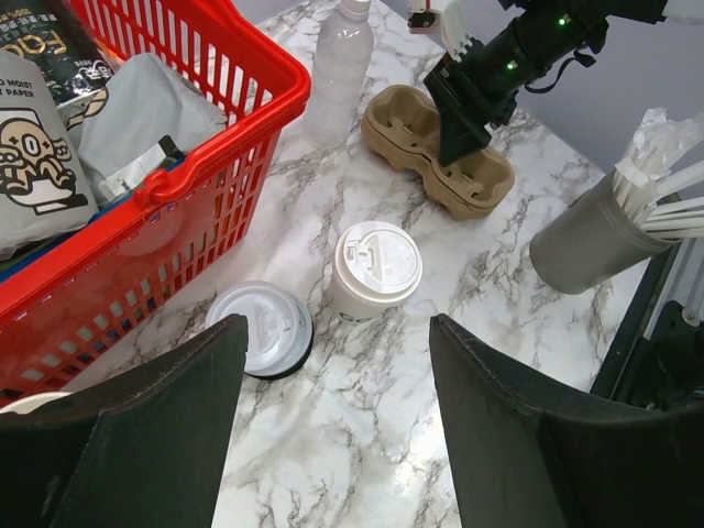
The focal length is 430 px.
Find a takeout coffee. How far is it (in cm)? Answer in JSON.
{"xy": [376, 270], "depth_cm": 40.5}
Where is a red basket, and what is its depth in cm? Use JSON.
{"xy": [220, 165], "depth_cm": 28.6}
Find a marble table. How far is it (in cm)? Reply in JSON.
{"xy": [330, 462], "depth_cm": 43.5}
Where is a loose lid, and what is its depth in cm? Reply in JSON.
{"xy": [262, 328], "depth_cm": 43.7}
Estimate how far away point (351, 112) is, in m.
0.567
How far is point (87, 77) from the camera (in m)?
0.342
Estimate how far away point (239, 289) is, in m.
0.444
